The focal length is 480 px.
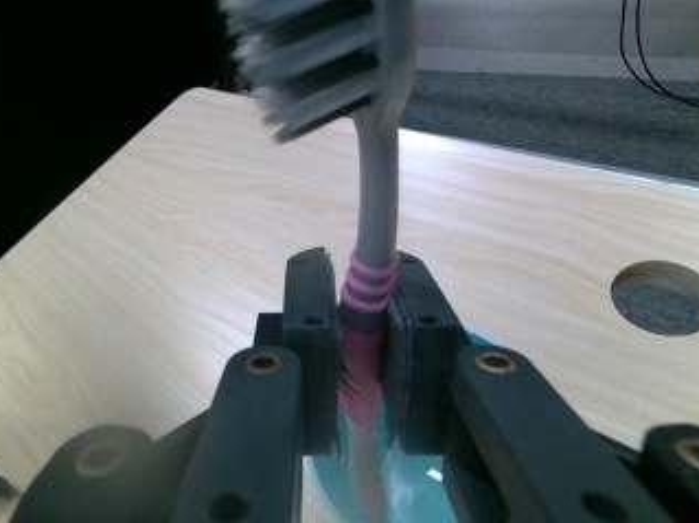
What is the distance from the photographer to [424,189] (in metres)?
0.384

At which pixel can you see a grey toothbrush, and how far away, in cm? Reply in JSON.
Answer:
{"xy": [377, 195], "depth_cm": 7.8}

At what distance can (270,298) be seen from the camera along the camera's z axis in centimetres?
35.8

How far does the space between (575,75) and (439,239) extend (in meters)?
1.295

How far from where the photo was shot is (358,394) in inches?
3.94

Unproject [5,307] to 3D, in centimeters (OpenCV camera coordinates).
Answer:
(-33.9, 4.6, 43.9)

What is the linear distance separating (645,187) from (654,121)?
1.083 metres

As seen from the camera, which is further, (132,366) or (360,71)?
(132,366)

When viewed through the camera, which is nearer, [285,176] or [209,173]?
[285,176]

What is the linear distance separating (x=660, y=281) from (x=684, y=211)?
4.8cm

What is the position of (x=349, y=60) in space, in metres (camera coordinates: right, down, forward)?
(0.000, -0.027, 0.064)

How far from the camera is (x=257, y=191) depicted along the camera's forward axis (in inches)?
17.24

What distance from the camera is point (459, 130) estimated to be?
55.30 inches

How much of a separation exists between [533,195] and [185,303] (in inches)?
10.93

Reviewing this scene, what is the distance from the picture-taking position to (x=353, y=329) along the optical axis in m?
0.091

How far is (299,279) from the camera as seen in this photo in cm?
9.4

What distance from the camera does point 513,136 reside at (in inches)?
52.37

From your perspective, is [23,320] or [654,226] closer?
[654,226]
